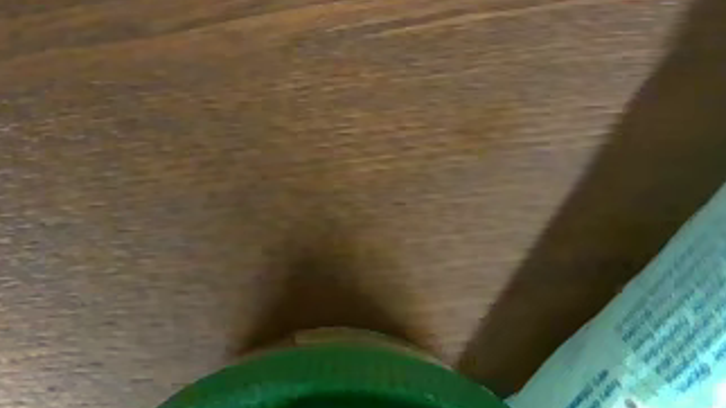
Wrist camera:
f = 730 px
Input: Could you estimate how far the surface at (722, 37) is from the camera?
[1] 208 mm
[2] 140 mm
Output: [2]
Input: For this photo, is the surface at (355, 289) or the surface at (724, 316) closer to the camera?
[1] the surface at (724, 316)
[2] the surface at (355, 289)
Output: [1]
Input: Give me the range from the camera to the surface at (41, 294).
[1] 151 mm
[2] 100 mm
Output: [1]
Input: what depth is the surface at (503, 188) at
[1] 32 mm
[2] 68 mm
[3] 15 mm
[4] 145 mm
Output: [4]
